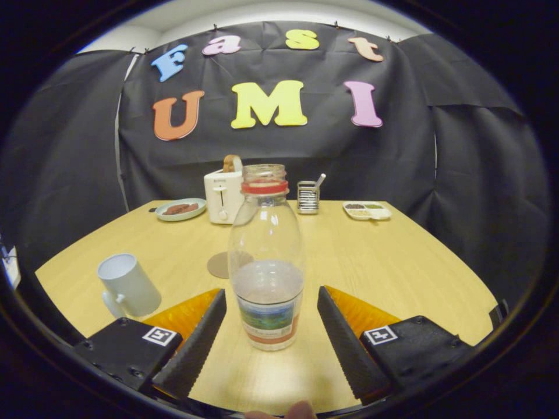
What depth would a depth sensor at the camera report for the round brown coaster near 222,265?

13.7 inches.

If you stretched a string from the light wooden table near 388,262 straight to the round brown coaster near 222,265, how long would it be?

13.3 inches.

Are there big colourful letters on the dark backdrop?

Yes, there are.

Depth to the white toaster near 223,198, please.

20.0 inches.

Of the two, the metal holder near 308,196 and the light wooden table near 388,262, which one is farther back?

The metal holder.

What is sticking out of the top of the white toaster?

A slice of bread.

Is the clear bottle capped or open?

It's open.

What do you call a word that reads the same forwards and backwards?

A word that reads the same in both directions is called a palindrome.

